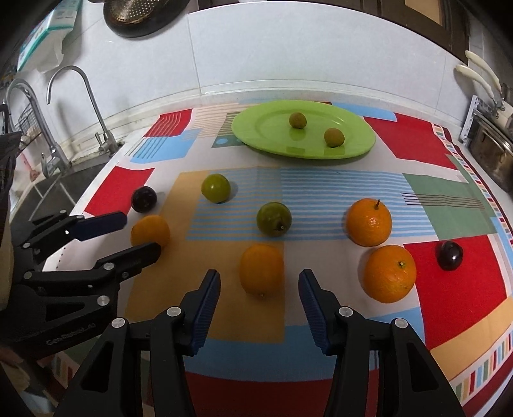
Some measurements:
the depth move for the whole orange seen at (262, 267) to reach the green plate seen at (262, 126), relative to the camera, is farther
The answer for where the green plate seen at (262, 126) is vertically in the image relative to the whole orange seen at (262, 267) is up.
